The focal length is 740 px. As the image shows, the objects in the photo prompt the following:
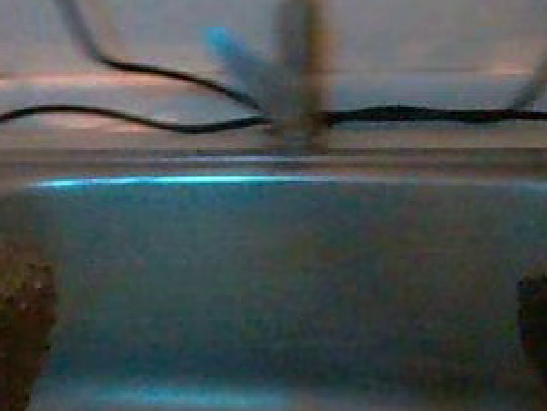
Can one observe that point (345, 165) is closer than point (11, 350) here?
No

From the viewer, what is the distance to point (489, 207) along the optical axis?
437 mm

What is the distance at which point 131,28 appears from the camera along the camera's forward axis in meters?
0.50

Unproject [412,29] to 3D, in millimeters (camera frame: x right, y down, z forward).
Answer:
(95, -120, 506)

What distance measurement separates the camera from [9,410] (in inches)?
3.21

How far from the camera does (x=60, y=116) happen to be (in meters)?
0.53

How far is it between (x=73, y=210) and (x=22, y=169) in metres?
0.04

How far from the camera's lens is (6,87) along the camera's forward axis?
0.53 m

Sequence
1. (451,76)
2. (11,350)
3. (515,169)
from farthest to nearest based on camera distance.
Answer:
(451,76), (515,169), (11,350)

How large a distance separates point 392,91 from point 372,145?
0.06 m

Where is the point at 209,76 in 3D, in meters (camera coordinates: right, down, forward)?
(-0.045, -0.089, 0.508)

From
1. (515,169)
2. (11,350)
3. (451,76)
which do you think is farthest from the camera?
(451,76)

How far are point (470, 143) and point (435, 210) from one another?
0.206ft

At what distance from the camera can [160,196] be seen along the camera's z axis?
0.45m

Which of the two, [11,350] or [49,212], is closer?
[11,350]

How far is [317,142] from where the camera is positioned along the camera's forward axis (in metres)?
0.48

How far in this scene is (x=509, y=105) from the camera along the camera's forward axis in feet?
1.67

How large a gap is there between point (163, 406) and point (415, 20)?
0.31 m

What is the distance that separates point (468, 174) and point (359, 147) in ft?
0.24

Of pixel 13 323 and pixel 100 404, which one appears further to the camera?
pixel 100 404

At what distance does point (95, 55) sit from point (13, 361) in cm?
46.1

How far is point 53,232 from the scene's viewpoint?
1.498 ft

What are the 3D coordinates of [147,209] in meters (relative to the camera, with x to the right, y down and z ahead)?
(-0.079, 0.002, 0.456)
